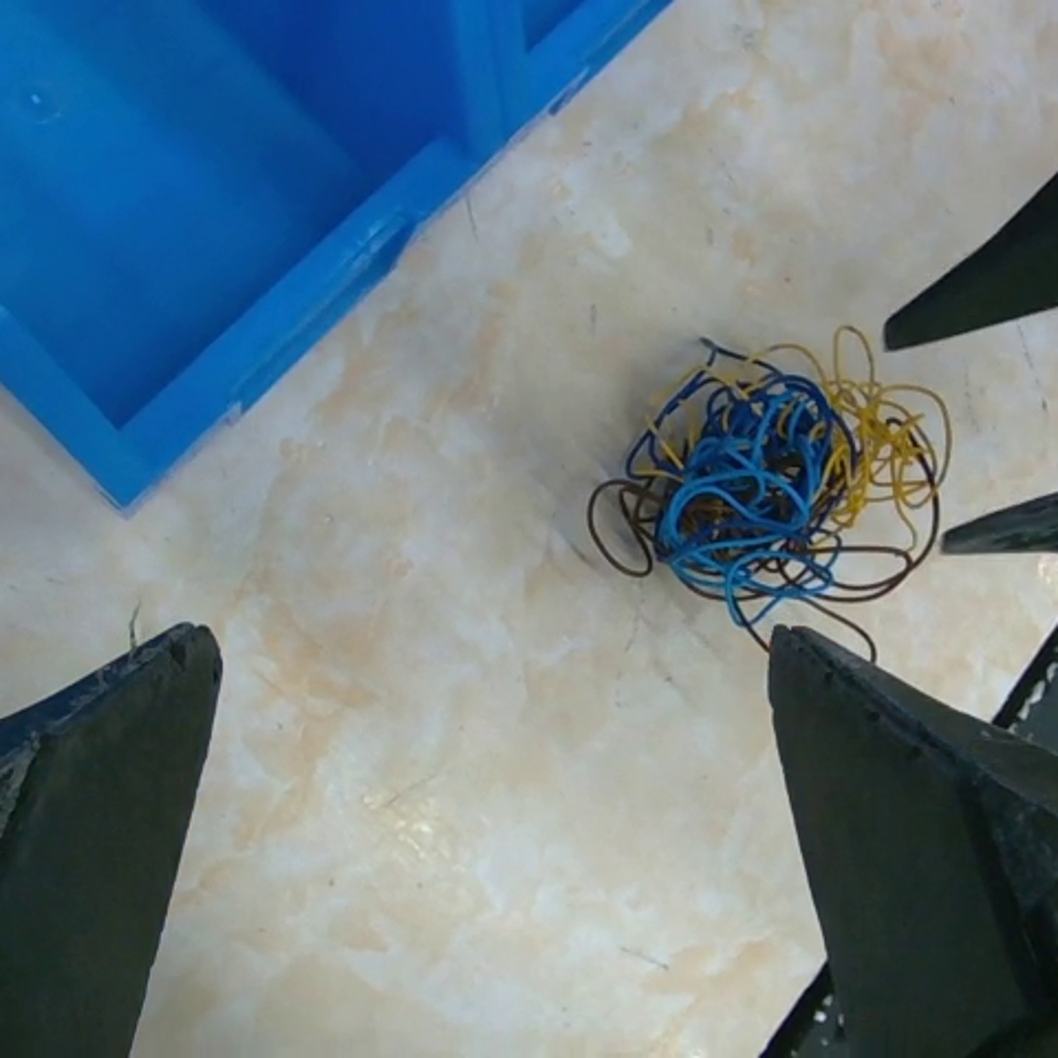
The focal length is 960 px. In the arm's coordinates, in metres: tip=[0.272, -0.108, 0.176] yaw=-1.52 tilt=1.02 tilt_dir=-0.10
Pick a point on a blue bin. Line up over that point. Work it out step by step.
Blue bin: pixel (113, 181)
Spot straight below the gripper: (368, 655)
Gap right in the image ≈ -0.085 m
Gap up in the image ≈ 0.146 m
Image right, in the arm's axes = (cos(yaw), sin(yaw)) = (cos(-1.52), sin(-1.52)) = (0.051, -0.999)
Image up, in the arm's axes = (-sin(yaw), cos(yaw)) = (0.999, 0.051)
Move = gap right × image right + gap up × image up = -0.085 × (0.051, -0.999) + 0.146 × (0.999, 0.051) = (0.142, 0.092) m
Target = tip + move = (0.272, -0.108) + (0.142, 0.092) = (0.414, -0.016) m
Distance to move = √(0.142² + 0.092²) = 0.169 m
Lined up already (within 0.02 m)? 0.169 ≥ 0.02, so no
